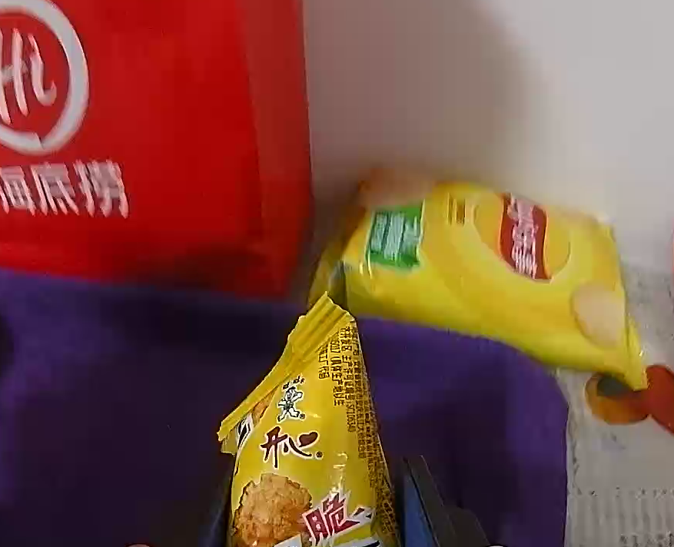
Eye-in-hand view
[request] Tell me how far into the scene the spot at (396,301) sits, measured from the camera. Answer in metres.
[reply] 0.226 metres or so.
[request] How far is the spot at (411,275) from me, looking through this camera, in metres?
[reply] Roughly 0.228 metres.
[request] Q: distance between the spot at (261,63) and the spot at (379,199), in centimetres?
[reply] 11.5 centimetres or so.
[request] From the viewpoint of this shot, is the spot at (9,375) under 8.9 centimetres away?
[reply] No
